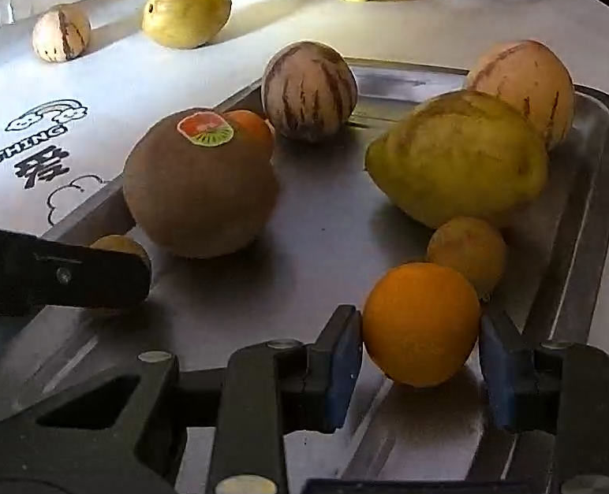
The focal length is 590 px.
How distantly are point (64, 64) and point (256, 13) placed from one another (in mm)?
162

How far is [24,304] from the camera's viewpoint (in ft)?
0.403

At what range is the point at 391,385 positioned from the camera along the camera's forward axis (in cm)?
17.0

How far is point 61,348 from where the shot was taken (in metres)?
0.200

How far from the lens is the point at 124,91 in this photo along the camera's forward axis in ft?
1.193

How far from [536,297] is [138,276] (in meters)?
0.128

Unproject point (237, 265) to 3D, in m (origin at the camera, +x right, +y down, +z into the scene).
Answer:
(-0.025, 0.007, 0.224)

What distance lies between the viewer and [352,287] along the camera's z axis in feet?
0.678

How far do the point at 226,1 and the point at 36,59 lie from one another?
168mm

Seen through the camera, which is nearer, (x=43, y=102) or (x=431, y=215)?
(x=431, y=215)

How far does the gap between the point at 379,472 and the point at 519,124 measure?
0.119 meters

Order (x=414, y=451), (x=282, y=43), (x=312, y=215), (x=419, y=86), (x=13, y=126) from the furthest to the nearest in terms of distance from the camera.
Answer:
1. (x=282, y=43)
2. (x=13, y=126)
3. (x=419, y=86)
4. (x=312, y=215)
5. (x=414, y=451)

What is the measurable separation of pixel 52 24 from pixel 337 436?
376mm

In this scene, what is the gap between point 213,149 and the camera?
20.5cm

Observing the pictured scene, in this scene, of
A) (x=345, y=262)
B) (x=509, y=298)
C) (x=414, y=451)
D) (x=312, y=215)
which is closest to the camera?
(x=414, y=451)

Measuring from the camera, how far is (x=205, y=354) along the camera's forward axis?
0.633 ft

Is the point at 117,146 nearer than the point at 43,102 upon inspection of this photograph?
Yes

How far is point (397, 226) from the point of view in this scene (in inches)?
9.02

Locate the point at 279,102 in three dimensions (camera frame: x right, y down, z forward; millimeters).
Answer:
(-13, -68, 273)

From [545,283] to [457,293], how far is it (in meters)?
0.068

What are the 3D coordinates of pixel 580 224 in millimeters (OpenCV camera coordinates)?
(95, -7, 188)

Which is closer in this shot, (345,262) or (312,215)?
(345,262)

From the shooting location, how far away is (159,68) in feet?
1.266
